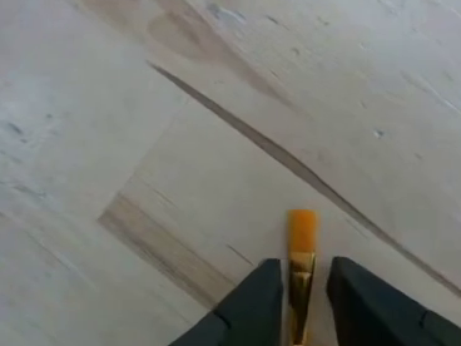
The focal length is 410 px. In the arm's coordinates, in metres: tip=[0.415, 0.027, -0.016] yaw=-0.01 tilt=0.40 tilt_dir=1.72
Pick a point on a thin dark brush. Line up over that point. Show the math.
Thin dark brush: pixel (301, 271)
Spot straight below the gripper: (316, 281)
Gap right in the picture ≈ -0.004 m
Gap up in the picture ≈ 0.003 m
Picture right, in the arm's axes = (cos(yaw), sin(yaw)) = (cos(-0.01), sin(-0.01)) = (1.000, -0.010)
Picture up, in the arm's axes = (-sin(yaw), cos(yaw)) = (0.010, 1.000)
Move = gap right × picture right + gap up × picture up = -0.004 × (1.000, -0.010) + 0.003 × (0.010, 1.000) = (-0.004, 0.003) m
Goal = tip + move = (0.415, 0.027) + (-0.004, 0.003) = (0.411, 0.030) m
Distance to move = √((-0.004)² + 0.003²) = 0.005 m
Already lined up (within 0.02 m)? 0.005 < 0.02, so yes
